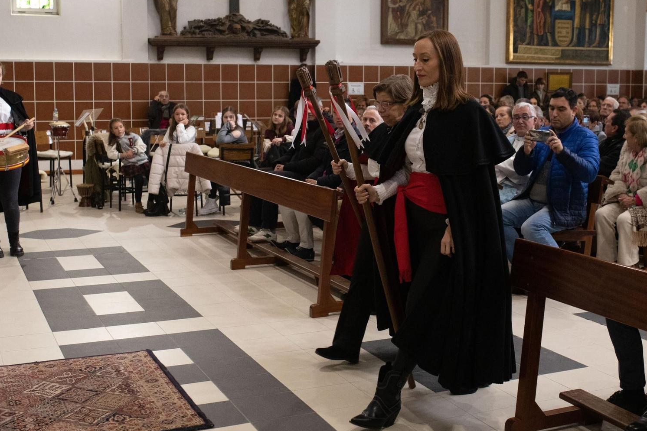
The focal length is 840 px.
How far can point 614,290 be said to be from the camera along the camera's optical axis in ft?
10.6

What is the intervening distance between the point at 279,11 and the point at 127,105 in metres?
3.04

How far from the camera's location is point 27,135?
752 cm

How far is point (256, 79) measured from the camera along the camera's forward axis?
14548 mm

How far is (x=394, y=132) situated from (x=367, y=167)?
1103 millimetres

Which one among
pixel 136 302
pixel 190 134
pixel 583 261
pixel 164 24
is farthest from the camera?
pixel 164 24

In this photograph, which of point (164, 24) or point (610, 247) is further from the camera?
point (164, 24)

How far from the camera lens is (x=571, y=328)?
5316mm

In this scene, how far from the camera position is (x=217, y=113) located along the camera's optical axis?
13.8m

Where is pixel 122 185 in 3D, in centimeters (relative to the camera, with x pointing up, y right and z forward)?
(37, -246, 1031)

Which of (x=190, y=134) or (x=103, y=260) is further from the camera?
(x=190, y=134)

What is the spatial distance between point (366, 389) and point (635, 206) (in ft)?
9.74

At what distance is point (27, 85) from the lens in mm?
13120

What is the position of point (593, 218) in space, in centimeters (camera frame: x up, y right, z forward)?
(-2, 198, 620)

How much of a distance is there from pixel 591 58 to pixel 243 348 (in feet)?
47.6

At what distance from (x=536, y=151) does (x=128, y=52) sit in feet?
30.3

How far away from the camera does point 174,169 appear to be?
969cm

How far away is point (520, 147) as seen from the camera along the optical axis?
6.00m

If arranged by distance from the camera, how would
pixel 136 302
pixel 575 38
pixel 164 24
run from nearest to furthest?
pixel 136 302
pixel 164 24
pixel 575 38

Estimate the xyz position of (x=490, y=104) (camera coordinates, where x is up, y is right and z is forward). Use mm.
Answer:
(1639, 2458, 12355)

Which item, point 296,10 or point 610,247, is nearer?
point 610,247

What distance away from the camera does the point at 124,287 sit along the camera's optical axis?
633 cm

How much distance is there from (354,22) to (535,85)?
3.88 meters
